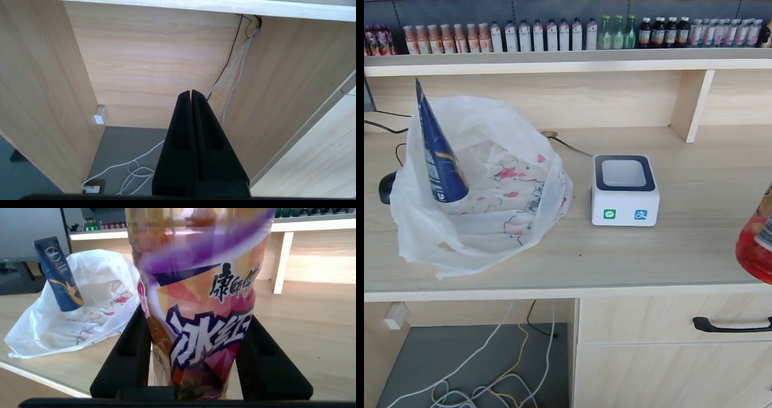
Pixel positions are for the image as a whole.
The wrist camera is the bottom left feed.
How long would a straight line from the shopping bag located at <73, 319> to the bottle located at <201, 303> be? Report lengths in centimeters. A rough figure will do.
About 47 centimeters
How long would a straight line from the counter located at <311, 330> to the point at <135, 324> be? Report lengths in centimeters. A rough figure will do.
About 37 centimeters
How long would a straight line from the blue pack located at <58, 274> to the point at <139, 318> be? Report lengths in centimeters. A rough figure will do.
About 40 centimeters
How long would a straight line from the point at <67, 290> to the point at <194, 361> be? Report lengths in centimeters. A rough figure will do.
About 44 centimeters
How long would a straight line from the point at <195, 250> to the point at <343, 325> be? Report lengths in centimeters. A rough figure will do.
About 43 centimeters
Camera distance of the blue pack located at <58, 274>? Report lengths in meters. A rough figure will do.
About 0.41 meters
